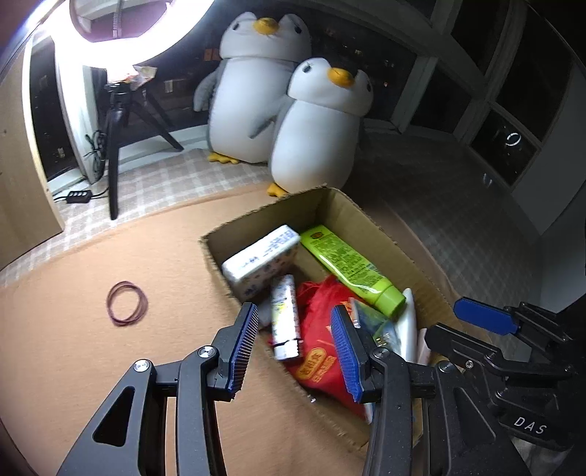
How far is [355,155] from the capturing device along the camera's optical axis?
0.947ft

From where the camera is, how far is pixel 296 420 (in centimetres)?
16.8

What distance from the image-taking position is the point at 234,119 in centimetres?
29.5

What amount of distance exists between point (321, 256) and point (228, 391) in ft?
0.657

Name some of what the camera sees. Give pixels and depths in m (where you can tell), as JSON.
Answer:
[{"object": "tan blanket", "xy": [92, 348]}, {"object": "tissue pack", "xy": [262, 262], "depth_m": 0.189}, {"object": "green tube", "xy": [352, 271], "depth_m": 0.236}, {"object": "slim white tube", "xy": [408, 333], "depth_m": 0.182}, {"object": "red pouch", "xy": [322, 341], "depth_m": 0.175}]

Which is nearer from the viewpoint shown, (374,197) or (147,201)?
(147,201)

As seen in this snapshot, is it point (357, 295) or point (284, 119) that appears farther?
point (284, 119)

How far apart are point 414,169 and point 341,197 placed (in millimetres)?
388

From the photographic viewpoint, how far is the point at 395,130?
669 mm

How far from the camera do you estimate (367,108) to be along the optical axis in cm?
23.4

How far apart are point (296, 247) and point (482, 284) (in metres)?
0.388

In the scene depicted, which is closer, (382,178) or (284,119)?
(284,119)

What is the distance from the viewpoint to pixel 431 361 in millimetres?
215

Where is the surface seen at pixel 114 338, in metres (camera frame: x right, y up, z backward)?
(-0.192, -0.095, -0.168)

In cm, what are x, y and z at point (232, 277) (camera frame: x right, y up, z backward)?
(-5.0, -2.2, -17.7)

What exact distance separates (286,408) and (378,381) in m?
0.154

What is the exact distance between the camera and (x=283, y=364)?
6.88 inches

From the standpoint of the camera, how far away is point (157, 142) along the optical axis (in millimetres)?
348
